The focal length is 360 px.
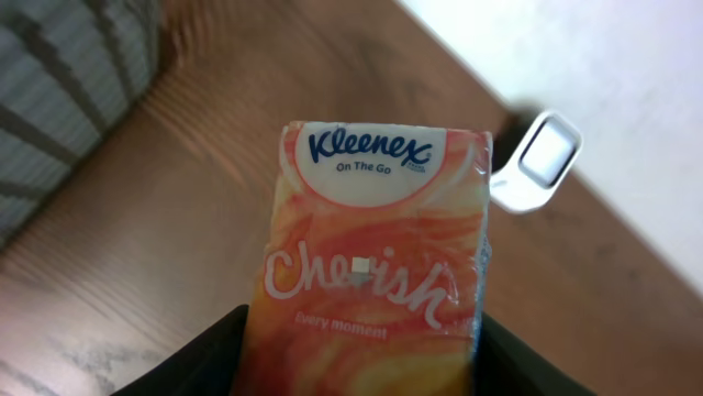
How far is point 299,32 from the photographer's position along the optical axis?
0.46 meters

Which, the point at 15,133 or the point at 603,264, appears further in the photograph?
the point at 603,264

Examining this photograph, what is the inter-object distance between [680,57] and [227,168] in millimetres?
520

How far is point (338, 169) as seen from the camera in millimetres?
81

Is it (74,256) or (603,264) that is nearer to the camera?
(74,256)

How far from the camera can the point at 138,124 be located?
0.37m

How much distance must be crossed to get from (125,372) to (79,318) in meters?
0.07

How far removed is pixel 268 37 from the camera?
0.44 metres

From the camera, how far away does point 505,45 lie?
48.9 cm

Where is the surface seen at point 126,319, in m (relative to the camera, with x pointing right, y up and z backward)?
(-0.225, -0.120, -0.349)

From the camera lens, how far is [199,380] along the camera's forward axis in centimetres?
6.5

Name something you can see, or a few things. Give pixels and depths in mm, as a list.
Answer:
- grey plastic basket (55, 100): 213 mm
- white block-shaped scanner (538, 160): 492 mm

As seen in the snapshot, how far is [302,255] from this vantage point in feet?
0.25

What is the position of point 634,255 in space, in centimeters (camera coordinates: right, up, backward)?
(50.7, -10.4, -63.8)

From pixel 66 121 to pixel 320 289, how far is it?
0.26m

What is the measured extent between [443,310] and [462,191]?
0.03 m

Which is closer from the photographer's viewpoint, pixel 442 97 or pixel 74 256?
pixel 74 256

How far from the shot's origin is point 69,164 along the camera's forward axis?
0.30 meters
